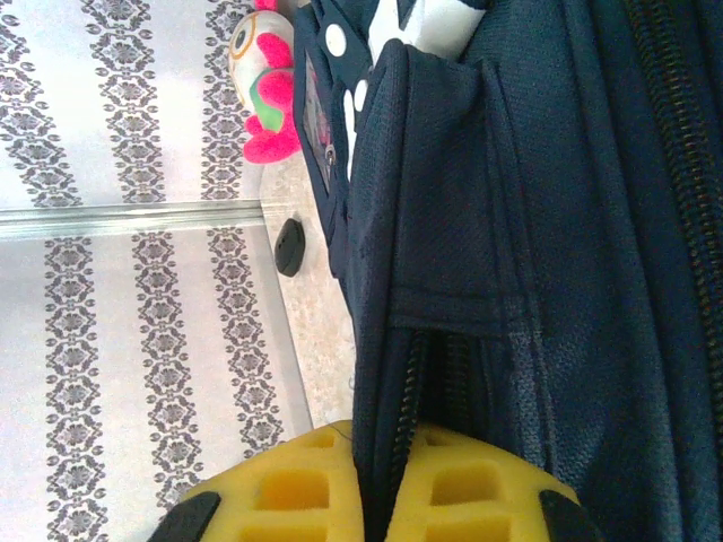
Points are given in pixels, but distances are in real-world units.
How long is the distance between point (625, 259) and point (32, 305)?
857 millimetres

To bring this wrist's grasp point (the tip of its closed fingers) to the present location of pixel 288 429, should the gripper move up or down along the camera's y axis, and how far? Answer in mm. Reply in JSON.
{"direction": "down", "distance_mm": 226}

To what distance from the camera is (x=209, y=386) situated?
2.445 feet

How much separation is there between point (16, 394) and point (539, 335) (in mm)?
803

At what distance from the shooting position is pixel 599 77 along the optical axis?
3.45 inches

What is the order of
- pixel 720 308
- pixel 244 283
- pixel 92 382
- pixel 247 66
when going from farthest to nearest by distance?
1. pixel 244 283
2. pixel 92 382
3. pixel 247 66
4. pixel 720 308

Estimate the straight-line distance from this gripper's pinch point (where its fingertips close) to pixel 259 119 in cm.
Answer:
49.0

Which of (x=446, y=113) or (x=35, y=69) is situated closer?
(x=446, y=113)

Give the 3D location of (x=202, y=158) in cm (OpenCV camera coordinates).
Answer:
(-27.0, -19.9, 75.3)

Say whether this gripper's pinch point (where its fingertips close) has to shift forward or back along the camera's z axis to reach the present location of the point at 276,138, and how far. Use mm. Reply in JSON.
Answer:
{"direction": "forward", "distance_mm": 402}

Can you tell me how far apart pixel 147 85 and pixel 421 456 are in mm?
672

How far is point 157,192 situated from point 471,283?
82.5 cm

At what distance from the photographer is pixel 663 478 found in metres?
0.083

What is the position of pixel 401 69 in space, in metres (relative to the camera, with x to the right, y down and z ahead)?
(0.008, -0.039, 0.084)

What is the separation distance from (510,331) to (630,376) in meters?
0.025

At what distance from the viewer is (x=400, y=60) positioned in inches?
3.34

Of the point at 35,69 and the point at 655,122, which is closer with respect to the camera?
the point at 655,122

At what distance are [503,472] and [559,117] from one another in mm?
69

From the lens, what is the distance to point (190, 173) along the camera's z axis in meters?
0.779

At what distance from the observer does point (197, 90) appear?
630mm

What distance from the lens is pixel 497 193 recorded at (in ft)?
0.299

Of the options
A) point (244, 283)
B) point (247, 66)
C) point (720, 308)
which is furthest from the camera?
point (244, 283)

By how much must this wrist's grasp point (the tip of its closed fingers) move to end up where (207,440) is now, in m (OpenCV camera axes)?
(-0.248, 0.229, 0.614)

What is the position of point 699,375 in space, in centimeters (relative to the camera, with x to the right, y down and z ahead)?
(6.5, 1.9, 8.4)

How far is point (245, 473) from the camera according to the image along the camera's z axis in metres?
0.069

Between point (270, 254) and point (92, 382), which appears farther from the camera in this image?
point (270, 254)

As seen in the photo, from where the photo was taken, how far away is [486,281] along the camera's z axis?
87mm
